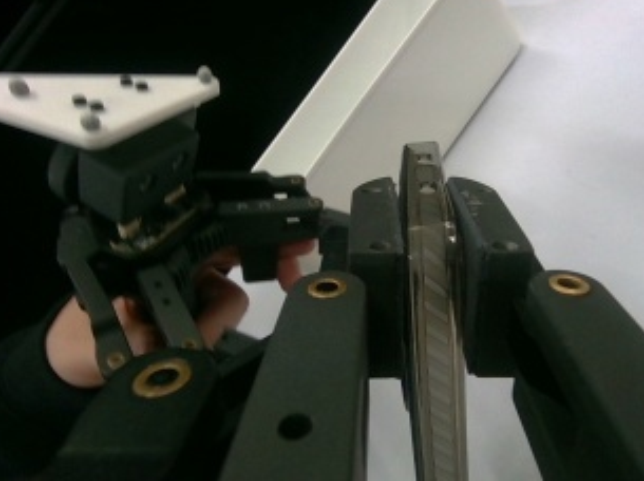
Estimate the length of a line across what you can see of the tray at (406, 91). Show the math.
Actual size ≈ 12.5 cm
Opposite edges: (341, 51), (454, 136)
Size in the image = √((454 − 341)² + (136 − 51)²) = 141 px
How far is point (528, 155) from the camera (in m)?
0.324
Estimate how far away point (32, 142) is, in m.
0.934
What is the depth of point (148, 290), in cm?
17.2
